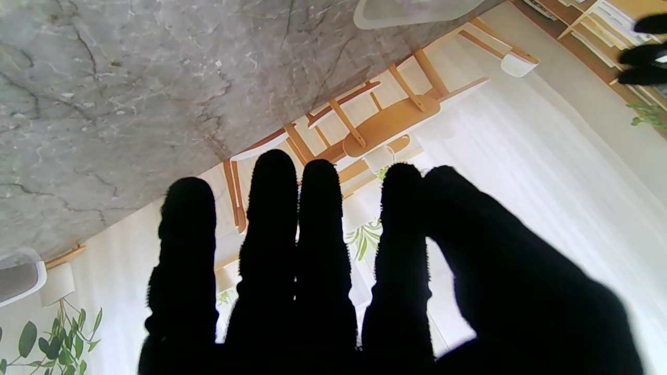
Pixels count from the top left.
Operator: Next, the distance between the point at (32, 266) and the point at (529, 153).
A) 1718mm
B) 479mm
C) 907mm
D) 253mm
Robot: C
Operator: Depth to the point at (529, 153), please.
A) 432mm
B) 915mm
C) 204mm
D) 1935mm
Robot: A
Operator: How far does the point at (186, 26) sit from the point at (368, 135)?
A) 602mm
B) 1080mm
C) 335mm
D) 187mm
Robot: C
